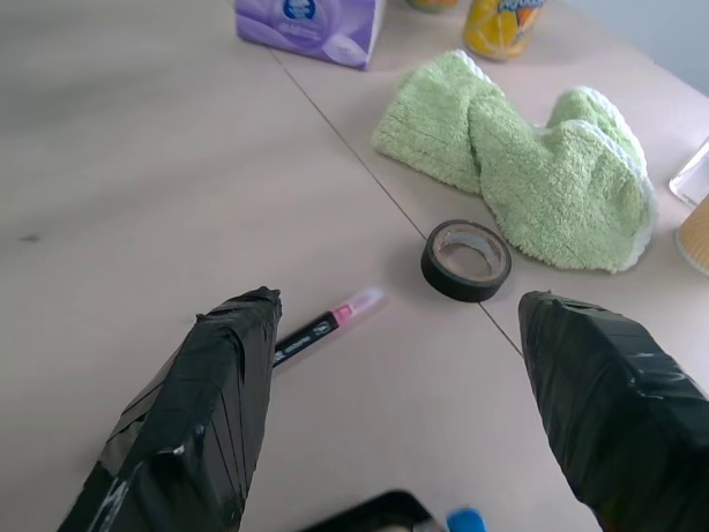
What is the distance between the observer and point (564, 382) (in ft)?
0.260

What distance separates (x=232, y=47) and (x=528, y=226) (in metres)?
0.291

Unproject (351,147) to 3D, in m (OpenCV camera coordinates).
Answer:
(-0.002, -0.088, 0.336)

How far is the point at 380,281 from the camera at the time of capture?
0.268 metres

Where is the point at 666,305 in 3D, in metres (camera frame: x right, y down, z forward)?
(0.197, 0.025, 0.283)

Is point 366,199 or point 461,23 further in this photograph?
point 461,23

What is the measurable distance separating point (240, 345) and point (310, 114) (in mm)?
306

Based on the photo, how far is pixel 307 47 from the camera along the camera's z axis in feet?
1.257

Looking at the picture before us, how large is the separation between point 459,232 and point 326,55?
8.24 inches

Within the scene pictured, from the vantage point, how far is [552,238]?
28.1 cm

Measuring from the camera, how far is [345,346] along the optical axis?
239 mm

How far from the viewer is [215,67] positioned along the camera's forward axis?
0.372 m

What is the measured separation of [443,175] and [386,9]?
0.254m

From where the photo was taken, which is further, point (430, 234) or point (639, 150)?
point (639, 150)

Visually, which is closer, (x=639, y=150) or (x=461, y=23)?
(x=639, y=150)

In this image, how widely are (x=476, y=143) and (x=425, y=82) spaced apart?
6.4 cm

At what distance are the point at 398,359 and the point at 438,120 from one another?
0.560ft

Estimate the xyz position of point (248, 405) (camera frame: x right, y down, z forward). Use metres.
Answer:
(-0.018, 0.024, 0.076)

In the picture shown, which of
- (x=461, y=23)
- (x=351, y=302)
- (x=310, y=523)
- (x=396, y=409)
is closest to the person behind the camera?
(x=310, y=523)

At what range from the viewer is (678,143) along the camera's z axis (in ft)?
1.287

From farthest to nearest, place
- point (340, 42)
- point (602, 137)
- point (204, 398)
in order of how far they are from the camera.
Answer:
point (340, 42) > point (602, 137) > point (204, 398)

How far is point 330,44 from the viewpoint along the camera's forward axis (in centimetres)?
37.7

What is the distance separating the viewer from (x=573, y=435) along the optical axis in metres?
0.076
